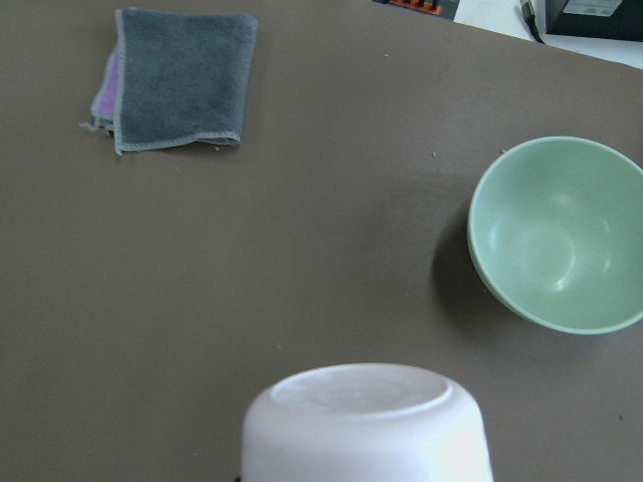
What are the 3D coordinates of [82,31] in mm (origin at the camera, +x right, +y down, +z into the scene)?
(-220, -191, 425)

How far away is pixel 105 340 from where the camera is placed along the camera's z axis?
35.3 centimetres

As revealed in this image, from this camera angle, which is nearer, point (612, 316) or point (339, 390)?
point (339, 390)

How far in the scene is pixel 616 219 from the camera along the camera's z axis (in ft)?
1.076

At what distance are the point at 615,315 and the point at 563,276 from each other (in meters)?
0.052

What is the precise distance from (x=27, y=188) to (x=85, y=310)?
0.120 meters

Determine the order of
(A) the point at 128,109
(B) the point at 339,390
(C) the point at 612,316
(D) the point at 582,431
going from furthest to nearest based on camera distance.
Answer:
(A) the point at 128,109 > (D) the point at 582,431 > (C) the point at 612,316 > (B) the point at 339,390

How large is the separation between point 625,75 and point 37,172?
505 mm

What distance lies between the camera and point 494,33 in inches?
16.12

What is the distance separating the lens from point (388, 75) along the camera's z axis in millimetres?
403

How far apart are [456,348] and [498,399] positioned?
0.045 m

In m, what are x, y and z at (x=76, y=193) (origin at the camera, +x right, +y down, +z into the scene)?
(-0.204, -0.038, 0.385)

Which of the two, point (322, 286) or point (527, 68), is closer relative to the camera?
point (322, 286)

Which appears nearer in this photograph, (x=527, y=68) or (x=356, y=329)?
(x=356, y=329)

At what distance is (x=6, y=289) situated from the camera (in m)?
0.365

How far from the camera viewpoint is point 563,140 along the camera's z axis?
0.322 meters

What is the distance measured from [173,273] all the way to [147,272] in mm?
21

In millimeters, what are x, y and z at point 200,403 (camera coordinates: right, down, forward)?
(-89, 120, 339)

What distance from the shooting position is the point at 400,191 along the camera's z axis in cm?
37.6

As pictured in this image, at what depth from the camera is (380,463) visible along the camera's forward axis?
0.125m

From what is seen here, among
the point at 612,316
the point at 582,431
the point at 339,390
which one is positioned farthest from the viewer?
the point at 582,431

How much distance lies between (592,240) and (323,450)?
297 mm

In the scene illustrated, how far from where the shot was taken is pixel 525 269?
1.136 feet
